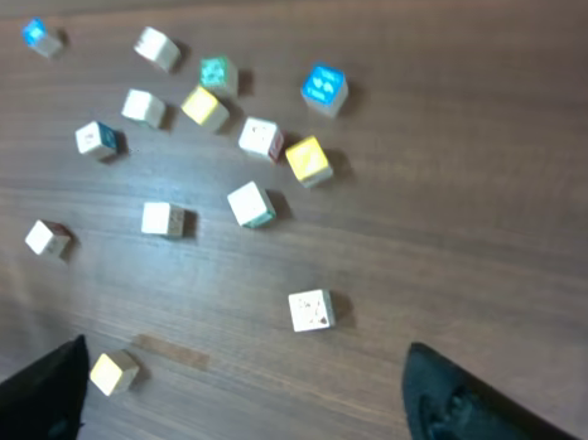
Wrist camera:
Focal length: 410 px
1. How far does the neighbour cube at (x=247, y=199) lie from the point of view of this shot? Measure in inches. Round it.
15 in or so.
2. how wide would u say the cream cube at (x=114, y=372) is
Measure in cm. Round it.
Roughly 4 cm.
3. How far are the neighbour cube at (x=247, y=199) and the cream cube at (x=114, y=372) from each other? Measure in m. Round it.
I get 0.21 m.
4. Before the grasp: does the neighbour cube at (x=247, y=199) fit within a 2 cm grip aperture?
No
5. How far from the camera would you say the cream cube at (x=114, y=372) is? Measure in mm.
Its depth is about 391 mm.
